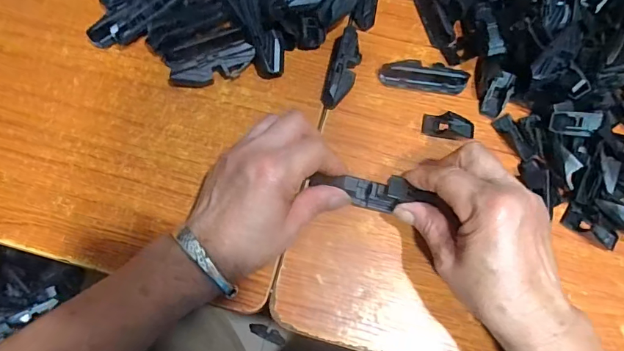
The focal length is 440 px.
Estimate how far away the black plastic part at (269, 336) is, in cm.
86.6
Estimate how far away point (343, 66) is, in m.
0.36
